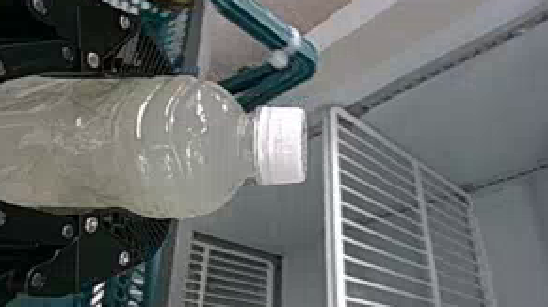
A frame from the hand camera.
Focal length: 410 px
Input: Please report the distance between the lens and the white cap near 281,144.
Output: Approx. 15.6 cm
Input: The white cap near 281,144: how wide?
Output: Approx. 2.0 cm
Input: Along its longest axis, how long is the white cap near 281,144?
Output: Approx. 2.9 cm
